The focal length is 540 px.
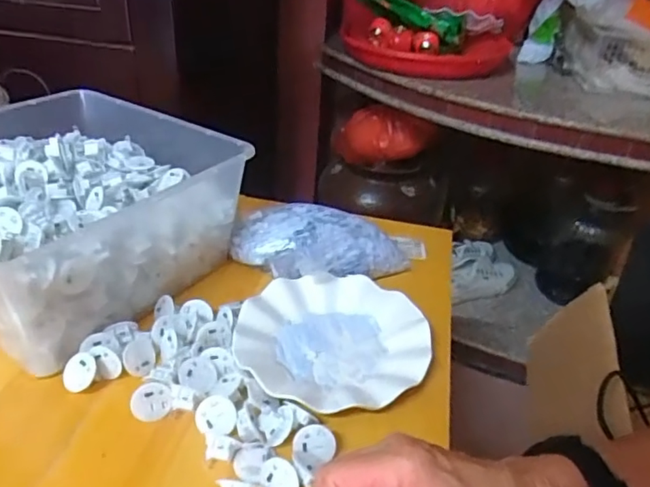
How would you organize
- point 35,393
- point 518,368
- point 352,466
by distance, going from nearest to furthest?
point 352,466 → point 35,393 → point 518,368

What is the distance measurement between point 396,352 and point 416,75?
679 mm

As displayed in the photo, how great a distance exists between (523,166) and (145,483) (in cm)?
123.9

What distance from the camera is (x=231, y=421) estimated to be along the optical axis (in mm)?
435

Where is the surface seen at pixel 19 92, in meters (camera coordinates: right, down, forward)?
(-0.502, -0.249, 0.891)

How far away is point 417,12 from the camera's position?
1.131m

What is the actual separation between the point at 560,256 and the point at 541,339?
0.681 meters

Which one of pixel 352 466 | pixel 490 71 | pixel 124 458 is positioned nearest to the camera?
pixel 352 466

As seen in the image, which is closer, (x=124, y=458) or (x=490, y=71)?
(x=124, y=458)

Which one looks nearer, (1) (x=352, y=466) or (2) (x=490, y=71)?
(1) (x=352, y=466)

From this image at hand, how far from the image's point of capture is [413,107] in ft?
3.413

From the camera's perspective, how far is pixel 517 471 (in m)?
0.305

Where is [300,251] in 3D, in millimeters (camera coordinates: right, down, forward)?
(-27, 9, 606)

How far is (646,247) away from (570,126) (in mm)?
280

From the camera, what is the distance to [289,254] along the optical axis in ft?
1.977

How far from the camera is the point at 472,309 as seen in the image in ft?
4.456

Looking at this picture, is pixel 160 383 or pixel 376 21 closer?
pixel 160 383

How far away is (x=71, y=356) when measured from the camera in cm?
49.2

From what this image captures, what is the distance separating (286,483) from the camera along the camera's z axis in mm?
393

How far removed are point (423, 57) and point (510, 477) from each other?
0.885 m

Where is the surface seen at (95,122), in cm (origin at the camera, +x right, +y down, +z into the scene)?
(-29.4, -15.5, 69.6)

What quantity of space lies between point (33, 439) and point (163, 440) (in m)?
0.102

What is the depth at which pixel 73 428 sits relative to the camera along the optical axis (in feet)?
1.446
